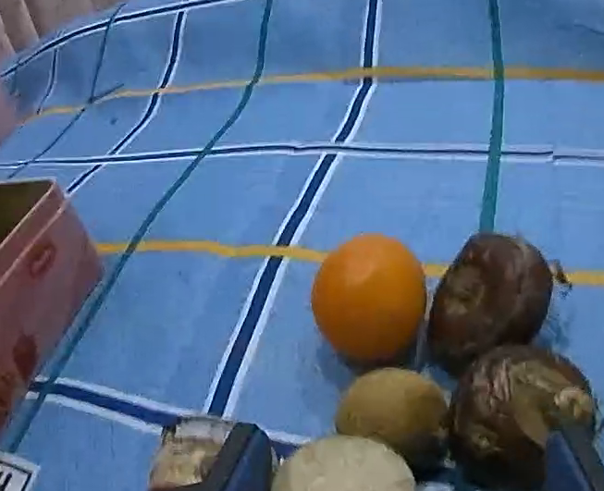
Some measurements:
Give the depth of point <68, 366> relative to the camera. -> Approx. 20.7 cm
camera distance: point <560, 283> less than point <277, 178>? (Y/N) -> Y
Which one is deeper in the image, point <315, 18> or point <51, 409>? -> Point <315, 18>
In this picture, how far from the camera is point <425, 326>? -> Approx. 17.4 cm
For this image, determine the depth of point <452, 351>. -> Approx. 15.3 cm
